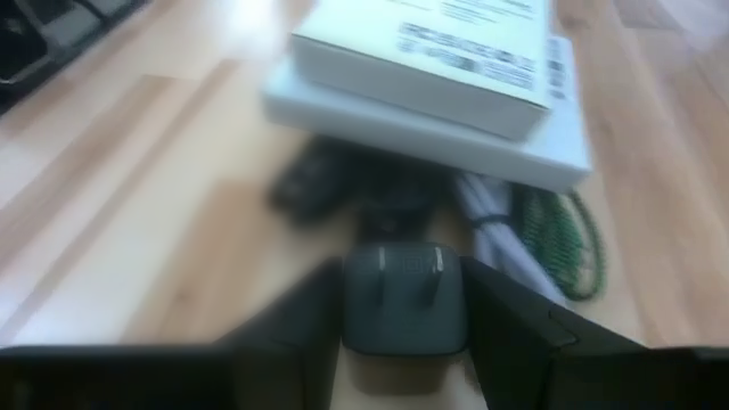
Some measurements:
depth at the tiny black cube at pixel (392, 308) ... 8.9 cm
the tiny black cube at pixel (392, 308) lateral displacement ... 0.4 cm left
